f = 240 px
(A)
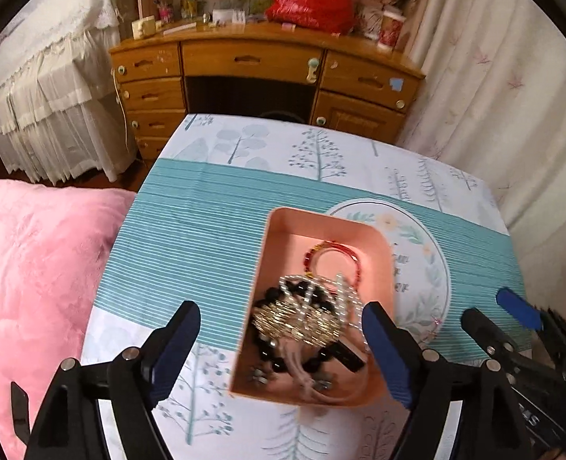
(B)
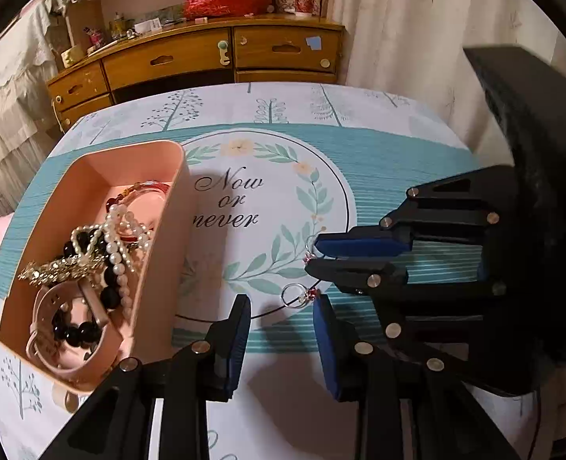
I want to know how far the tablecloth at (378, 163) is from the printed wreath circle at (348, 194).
6.3 cm
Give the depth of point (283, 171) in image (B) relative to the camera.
20.8 cm
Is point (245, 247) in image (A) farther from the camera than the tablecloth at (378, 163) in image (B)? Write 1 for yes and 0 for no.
1
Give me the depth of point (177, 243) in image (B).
14.2 cm
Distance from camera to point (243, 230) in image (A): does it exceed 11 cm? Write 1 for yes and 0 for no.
1
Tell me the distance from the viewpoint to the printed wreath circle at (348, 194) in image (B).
19.6 cm
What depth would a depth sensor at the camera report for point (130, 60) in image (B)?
55.9 cm
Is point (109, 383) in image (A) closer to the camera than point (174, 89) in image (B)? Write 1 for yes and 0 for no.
1
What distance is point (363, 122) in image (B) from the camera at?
27.3 cm
